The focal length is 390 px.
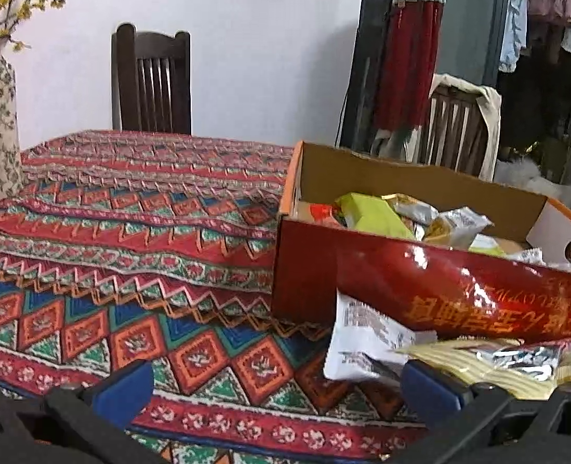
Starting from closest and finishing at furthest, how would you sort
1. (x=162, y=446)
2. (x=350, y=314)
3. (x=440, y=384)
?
(x=440, y=384), (x=162, y=446), (x=350, y=314)

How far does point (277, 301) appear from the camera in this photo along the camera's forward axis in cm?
24.2

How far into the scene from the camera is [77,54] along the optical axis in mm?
618

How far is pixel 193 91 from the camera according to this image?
1.324 meters

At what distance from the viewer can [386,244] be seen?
0.215 meters

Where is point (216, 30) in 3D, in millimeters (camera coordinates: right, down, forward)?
(-272, -825, 1418)

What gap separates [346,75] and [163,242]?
1.750 meters

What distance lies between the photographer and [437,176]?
419 mm

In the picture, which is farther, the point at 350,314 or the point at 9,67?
the point at 9,67

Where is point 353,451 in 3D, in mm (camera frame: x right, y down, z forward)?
(33, 103, 161)

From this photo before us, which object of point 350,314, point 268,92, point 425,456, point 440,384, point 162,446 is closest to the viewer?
point 425,456

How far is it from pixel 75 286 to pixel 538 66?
4131 millimetres

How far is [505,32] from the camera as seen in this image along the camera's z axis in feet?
6.530

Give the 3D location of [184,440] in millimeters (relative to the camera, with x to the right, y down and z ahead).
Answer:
(-46, 94, 155)

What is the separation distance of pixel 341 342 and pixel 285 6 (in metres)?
1.879

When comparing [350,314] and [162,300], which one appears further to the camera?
[162,300]

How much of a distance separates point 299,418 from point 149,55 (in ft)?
3.073

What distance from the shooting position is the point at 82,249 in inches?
11.51

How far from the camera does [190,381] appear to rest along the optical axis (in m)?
0.189

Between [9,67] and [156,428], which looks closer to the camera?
[156,428]

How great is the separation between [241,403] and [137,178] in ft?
1.189

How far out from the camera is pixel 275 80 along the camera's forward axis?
1820 millimetres

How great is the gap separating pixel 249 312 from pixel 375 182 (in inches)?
9.67
